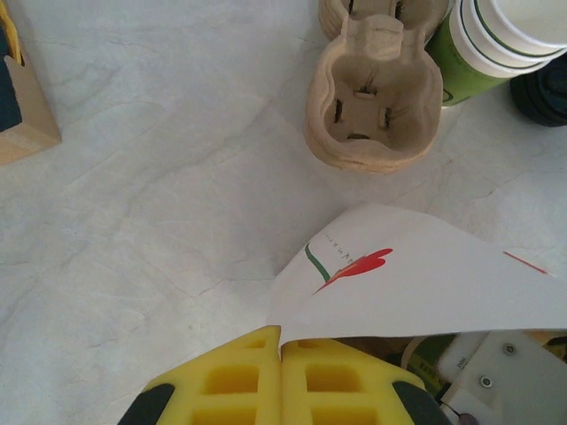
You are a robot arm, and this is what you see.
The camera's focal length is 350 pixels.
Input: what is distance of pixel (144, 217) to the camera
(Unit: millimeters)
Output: approximately 335mm
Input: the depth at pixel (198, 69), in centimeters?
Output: approximately 35.0cm
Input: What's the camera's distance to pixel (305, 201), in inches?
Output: approximately 13.7in
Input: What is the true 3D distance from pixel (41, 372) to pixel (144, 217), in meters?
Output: approximately 0.169m
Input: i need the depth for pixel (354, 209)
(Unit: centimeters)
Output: approximately 34.2cm
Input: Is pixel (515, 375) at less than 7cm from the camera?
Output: no
